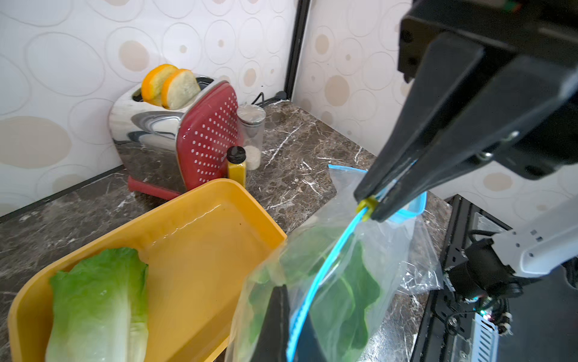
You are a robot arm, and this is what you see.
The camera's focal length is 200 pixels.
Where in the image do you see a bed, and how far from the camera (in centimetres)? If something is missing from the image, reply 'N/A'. N/A
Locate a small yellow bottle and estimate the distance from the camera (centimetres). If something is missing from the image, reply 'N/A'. 237,166, 45.9 centimeters
